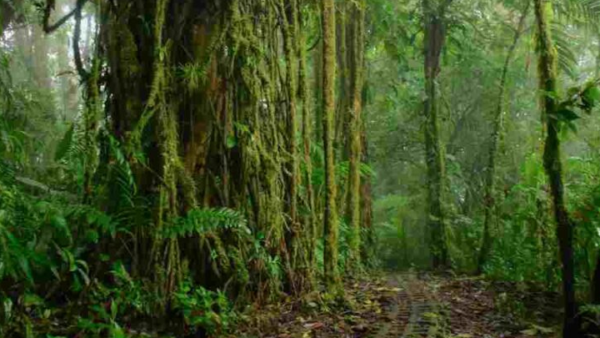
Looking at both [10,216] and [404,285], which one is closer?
[10,216]

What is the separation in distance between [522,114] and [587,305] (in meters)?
12.7

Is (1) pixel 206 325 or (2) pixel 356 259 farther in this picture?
(2) pixel 356 259

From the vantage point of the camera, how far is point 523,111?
50.9ft

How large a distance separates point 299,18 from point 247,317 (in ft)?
8.97

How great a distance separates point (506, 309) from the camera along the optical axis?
587 cm

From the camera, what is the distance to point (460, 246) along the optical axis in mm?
10858

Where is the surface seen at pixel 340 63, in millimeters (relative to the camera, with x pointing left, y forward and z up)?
(-552, 9032, 1448)

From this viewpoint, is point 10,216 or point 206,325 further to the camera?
point 206,325

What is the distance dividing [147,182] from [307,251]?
1.79 meters

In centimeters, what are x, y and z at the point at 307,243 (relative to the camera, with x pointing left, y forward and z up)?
(-7, 597, -67)

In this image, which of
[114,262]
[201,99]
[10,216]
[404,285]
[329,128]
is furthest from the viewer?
[404,285]

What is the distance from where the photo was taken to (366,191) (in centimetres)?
1051

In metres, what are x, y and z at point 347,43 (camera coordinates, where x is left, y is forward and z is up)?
(-0.62, 8.59, 1.63)

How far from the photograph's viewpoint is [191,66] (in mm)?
4837

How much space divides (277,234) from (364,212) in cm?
494

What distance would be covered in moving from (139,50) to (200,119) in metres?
0.68

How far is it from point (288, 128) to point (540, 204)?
235cm

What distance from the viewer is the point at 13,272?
2.65 meters

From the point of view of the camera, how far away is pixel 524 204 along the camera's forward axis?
8.73m

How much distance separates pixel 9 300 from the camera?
2733 mm

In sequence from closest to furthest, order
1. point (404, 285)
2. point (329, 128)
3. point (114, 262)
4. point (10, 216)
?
point (10, 216) < point (114, 262) < point (329, 128) < point (404, 285)

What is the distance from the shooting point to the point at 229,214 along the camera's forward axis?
439 centimetres
